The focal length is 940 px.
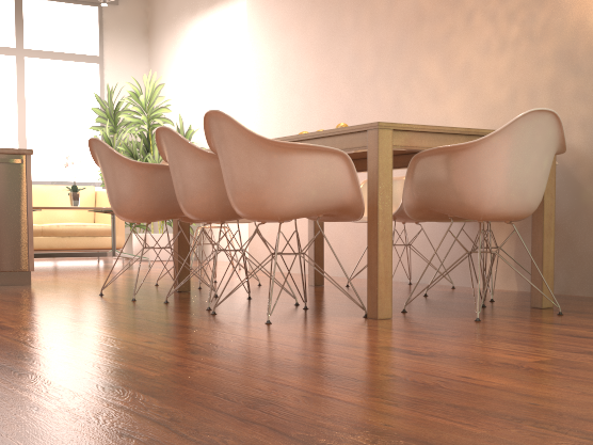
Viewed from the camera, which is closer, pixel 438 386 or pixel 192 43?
pixel 438 386

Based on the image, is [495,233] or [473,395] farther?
[495,233]

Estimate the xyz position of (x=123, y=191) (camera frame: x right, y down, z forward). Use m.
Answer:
(-0.92, -0.16, 5.04)

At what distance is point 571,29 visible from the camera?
5.26m

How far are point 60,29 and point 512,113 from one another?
748 centimetres

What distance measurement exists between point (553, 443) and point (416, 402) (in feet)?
1.43

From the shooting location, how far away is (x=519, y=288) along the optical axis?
5.56 m

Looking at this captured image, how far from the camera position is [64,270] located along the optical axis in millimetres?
8381

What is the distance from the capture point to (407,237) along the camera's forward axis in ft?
21.3

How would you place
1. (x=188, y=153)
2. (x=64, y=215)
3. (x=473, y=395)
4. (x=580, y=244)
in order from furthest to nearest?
(x=64, y=215) > (x=580, y=244) > (x=188, y=153) > (x=473, y=395)

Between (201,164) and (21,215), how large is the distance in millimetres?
2296

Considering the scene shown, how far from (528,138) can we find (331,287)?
7.62 feet

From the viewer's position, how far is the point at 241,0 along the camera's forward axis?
33.1 ft

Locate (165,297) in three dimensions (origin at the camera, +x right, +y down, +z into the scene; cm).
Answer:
(-72, 41, 517)

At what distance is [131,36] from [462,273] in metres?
7.37

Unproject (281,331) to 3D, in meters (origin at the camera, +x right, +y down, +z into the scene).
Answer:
(-0.06, 0.40, 3.46)

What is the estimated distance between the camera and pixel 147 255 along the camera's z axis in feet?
34.5

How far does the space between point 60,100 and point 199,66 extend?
1916 mm

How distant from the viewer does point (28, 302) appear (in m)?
4.83

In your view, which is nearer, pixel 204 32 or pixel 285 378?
pixel 285 378

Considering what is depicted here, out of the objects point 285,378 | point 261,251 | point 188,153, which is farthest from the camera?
point 261,251

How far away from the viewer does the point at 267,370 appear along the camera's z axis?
8.23 ft

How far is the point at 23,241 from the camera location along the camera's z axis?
627 centimetres
